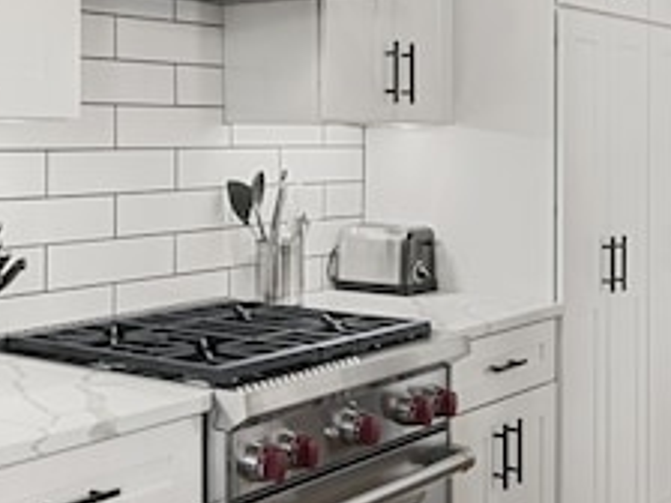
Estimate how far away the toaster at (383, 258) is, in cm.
341.2
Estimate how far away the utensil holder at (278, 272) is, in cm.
318.9
